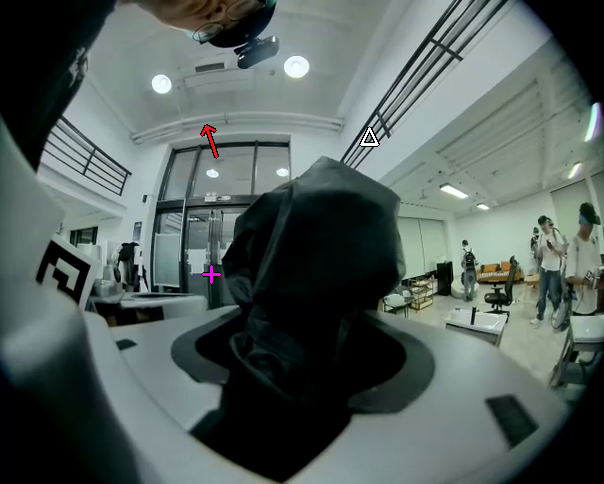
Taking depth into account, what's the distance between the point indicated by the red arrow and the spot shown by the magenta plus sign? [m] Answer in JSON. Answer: {"result_m": 3.90}
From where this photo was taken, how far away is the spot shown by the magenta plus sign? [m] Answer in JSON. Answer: {"result_m": 2.83}
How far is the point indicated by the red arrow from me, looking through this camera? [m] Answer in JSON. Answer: {"result_m": 2.87}
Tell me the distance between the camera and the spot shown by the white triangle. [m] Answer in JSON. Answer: {"result_m": 2.26}
